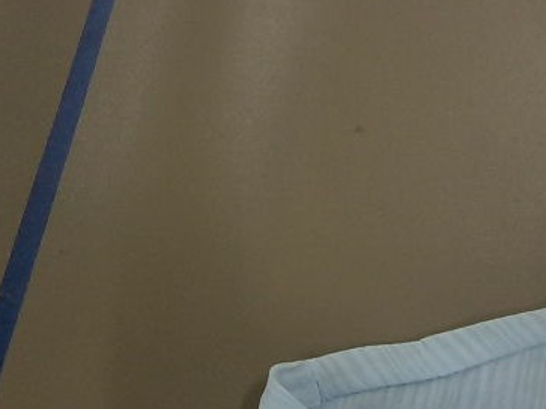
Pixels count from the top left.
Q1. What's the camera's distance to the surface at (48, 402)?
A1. 25.5 centimetres

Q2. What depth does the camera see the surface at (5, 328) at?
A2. 26.3 centimetres

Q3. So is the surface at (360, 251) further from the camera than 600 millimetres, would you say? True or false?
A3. false

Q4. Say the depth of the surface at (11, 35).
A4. 30.4 centimetres

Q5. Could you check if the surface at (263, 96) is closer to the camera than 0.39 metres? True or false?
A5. true

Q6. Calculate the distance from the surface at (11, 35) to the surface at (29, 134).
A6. 4.8 centimetres

